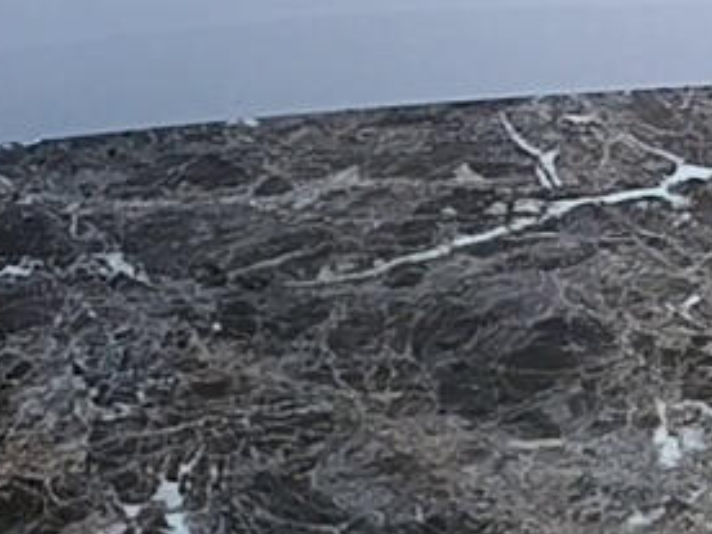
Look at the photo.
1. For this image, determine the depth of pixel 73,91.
452 millimetres
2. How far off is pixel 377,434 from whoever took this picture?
269 millimetres
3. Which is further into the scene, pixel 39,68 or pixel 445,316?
pixel 39,68
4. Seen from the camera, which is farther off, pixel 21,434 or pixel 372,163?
pixel 372,163
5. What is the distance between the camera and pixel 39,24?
427 millimetres
